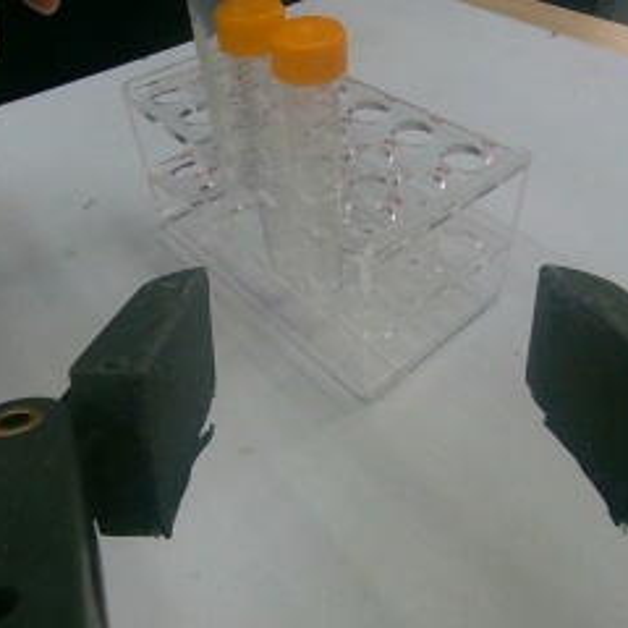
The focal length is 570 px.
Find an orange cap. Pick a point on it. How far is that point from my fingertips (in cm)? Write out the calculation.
Where the fingertips would meet: pixel (376, 347), depth ≈ 11.2 cm
Orange cap: pixel (310, 37), depth ≈ 14.9 cm
Forward = object depth - fingertip depth = 14.9 - 11.2 = 3.7 cm
Right of the fingertips ≈ -1.4 cm
Down from the fingertips ≈ -7.9 cm
Straight-line distance = sqrt(forward^2 + right^2 + down^2) = sqrt(3.7^2 + (-1.4)^2 + (-7.9)^2) = 8.8 cm
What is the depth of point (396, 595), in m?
0.168
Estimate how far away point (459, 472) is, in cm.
19.4
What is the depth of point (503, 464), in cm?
19.6
